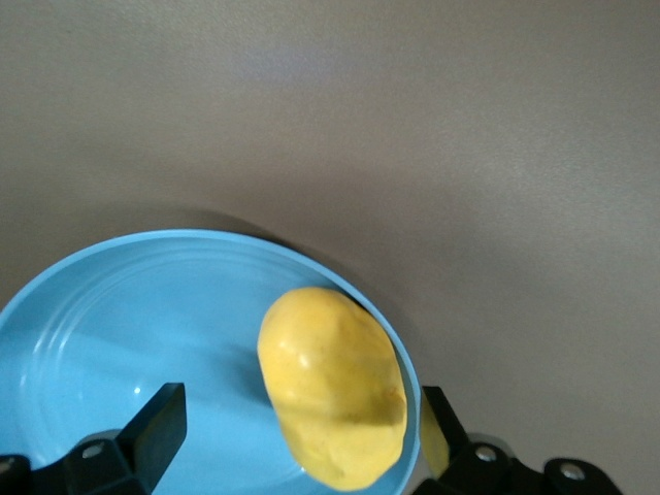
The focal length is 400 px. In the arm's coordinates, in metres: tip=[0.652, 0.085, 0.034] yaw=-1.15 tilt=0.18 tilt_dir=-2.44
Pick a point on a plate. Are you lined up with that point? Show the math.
Plate: at (145, 309)
Going straight down, the gripper lands at: (306, 394)
Error right in the picture ≈ -0.074 m
Error up in the picture ≈ 0.025 m
Picture right, in the arm's axes = (cos(yaw), sin(yaw)) = (cos(-1.15), sin(-1.15)) = (0.408, -0.913)
Picture up, in the arm's axes = (-sin(yaw), cos(yaw)) = (0.913, 0.408)
Move = error right · picture right + error up · picture up = -0.074 · (0.408, -0.913) + 0.025 · (0.913, 0.408) = (-0.007, 0.078) m
New position = tip + move = (0.652, 0.085) + (-0.007, 0.078) = (0.645, 0.163) m
Length of the move = √((-0.007)² + 0.078²) = 0.078 m
Lined up (within 0.02 m)? 0.078 ≥ 0.02, so no
